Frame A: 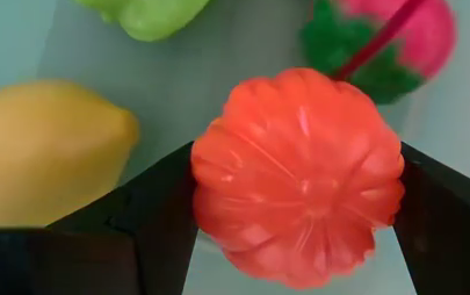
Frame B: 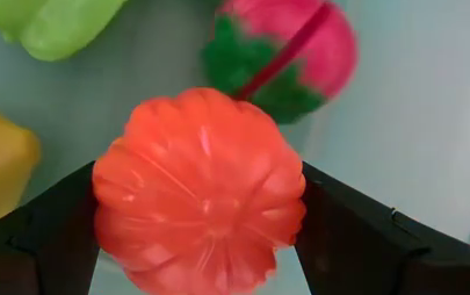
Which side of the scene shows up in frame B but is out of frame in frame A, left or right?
right
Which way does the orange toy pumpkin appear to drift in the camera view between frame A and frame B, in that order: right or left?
left
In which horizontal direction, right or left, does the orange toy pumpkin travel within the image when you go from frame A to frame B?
left
